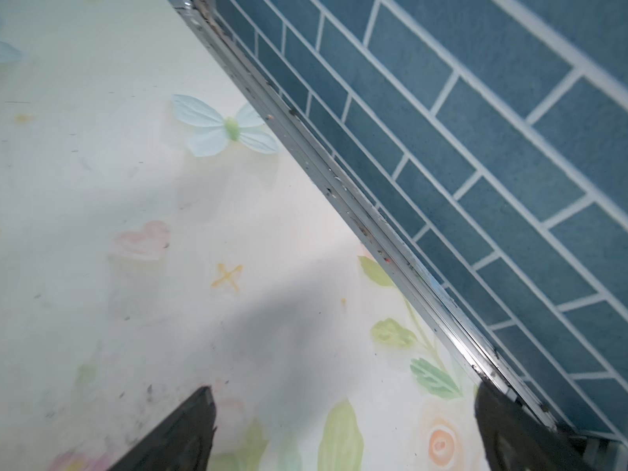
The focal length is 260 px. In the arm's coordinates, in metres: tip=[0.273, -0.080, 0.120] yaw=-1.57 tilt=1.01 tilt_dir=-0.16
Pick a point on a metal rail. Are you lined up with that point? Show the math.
Metal rail: at (364, 228)
Going straight down, the gripper lands at: (296, 398)
Gap right in the picture ≈ 0.063 m
Gap up in the picture ≈ 0.153 m
Picture right, in the arm's axes = (cos(yaw), sin(yaw)) = (cos(-1.57), sin(-1.57)) = (0.001, -1.000)
Picture up, in the arm's axes = (-sin(yaw), cos(yaw)) = (1.000, 0.001)
Move = gap right × picture right + gap up × picture up = 0.063 × (0.001, -1.000) + 0.153 × (1.000, 0.001) = (0.153, -0.063) m
Target = tip + move = (0.273, -0.080) + (0.153, -0.063) = (0.426, -0.143) m
Distance to move = √(0.153² + (-0.063)²) = 0.165 m
Lined up (within 0.02 m)? 0.165 ≥ 0.02, so no
